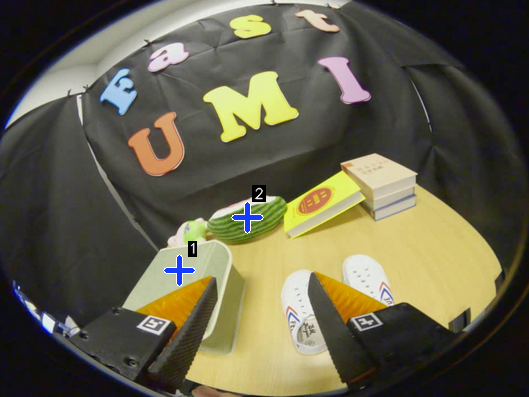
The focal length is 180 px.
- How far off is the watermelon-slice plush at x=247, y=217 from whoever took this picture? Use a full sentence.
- In camera coordinates, the watermelon-slice plush at x=247, y=217 has a depth of 59.1 cm.
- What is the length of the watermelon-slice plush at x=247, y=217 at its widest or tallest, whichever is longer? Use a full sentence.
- A ruler laid along the watermelon-slice plush at x=247, y=217 would read about 28.8 cm.
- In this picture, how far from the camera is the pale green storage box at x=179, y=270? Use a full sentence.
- The photo places the pale green storage box at x=179, y=270 at a depth of 48.8 cm.
